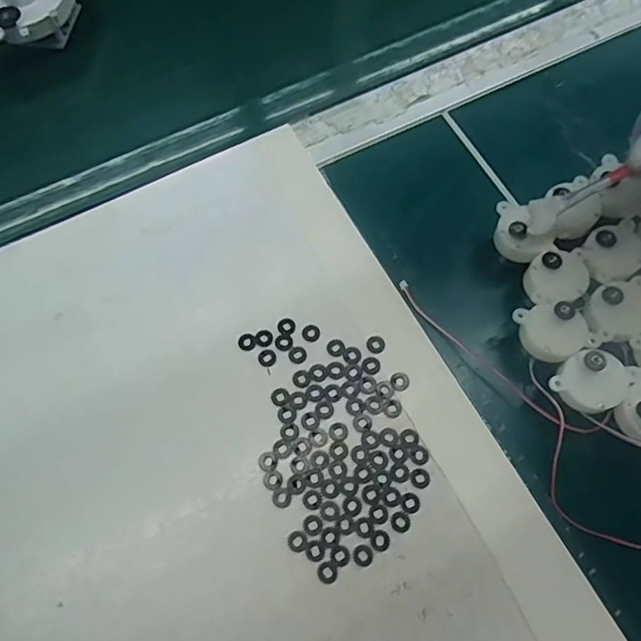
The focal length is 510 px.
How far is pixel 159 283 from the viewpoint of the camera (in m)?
0.317

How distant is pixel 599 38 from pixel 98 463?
0.443 m

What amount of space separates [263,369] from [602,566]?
20.5 centimetres

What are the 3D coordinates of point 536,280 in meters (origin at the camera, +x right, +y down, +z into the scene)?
(0.121, -0.022, 0.288)

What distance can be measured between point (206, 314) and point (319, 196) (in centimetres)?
10.7

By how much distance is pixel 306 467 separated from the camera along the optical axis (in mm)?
272

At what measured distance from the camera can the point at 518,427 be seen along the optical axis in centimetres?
28.1

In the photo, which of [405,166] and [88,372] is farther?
[405,166]

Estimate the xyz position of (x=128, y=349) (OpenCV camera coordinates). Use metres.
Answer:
(-0.115, 0.018, 0.300)

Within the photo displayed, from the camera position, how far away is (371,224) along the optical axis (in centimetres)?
33.0

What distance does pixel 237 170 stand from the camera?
1.123ft

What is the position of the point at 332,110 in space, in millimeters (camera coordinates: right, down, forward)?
(8, -146, 363)

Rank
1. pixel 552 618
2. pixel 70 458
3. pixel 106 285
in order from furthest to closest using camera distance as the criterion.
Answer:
pixel 106 285, pixel 70 458, pixel 552 618

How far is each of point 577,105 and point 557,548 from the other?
11.34 inches

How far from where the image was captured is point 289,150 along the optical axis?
34.9cm

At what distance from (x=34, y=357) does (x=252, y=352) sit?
129mm

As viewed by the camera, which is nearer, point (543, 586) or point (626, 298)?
point (543, 586)

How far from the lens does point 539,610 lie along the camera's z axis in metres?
0.246

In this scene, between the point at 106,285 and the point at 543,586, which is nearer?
the point at 543,586

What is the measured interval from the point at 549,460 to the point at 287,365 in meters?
0.152

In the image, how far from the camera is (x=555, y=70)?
0.373 metres

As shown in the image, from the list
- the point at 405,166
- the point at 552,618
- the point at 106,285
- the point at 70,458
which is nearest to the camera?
the point at 552,618

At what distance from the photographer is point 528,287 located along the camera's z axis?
0.291 meters
